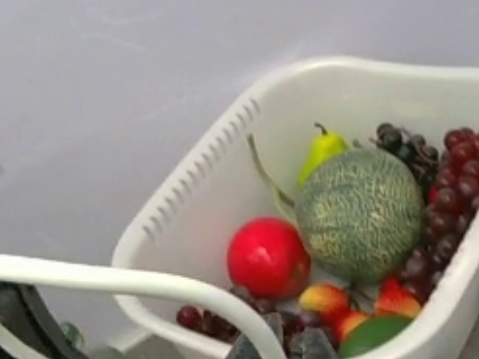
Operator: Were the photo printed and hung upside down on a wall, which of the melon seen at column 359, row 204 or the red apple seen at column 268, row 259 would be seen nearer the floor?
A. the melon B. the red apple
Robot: A
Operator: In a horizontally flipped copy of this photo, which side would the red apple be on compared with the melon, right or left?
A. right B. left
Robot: A
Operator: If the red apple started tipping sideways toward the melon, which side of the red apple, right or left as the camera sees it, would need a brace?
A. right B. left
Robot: A
